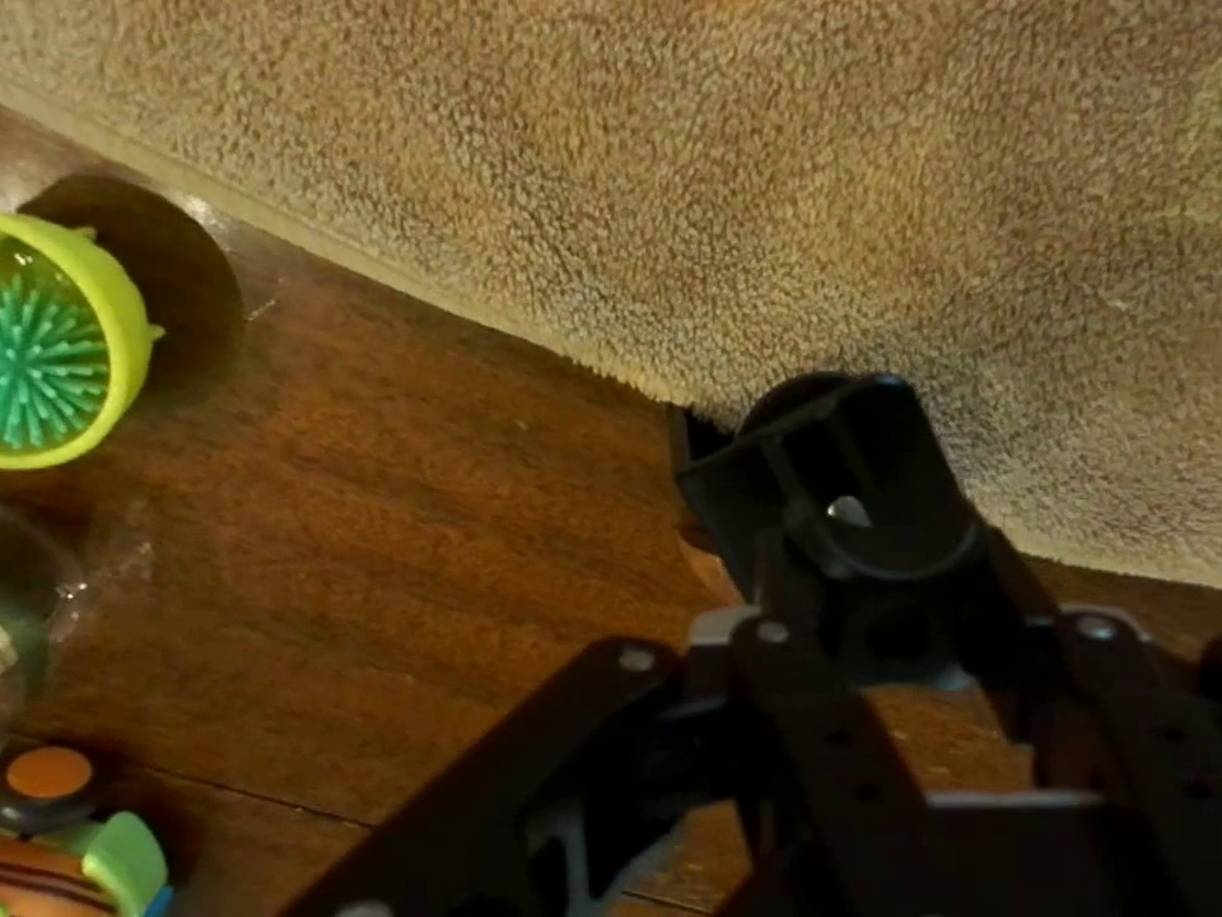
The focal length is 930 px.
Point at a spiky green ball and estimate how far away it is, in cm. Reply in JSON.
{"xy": [7, 348], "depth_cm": 20.5}
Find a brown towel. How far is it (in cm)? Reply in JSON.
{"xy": [1144, 214], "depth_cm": 24.3}
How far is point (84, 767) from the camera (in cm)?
27.6
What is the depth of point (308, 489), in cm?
25.8
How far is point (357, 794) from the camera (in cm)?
29.9
